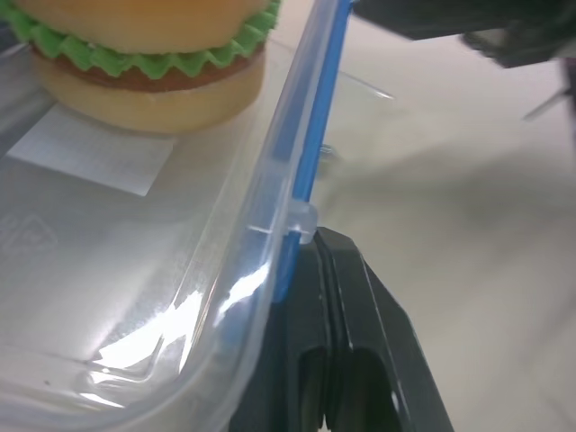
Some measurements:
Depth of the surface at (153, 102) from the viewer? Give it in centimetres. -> Somewhere near 13.7 cm.
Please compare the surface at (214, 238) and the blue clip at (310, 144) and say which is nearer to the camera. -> Closer: the blue clip at (310, 144)
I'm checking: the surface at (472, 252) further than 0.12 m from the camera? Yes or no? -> Yes
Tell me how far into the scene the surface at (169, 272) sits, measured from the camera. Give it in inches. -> Looks like 5.6 in.
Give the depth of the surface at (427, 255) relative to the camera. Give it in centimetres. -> Close to 16.5 cm.
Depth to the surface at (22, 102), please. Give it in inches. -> Approximately 6.0 in.
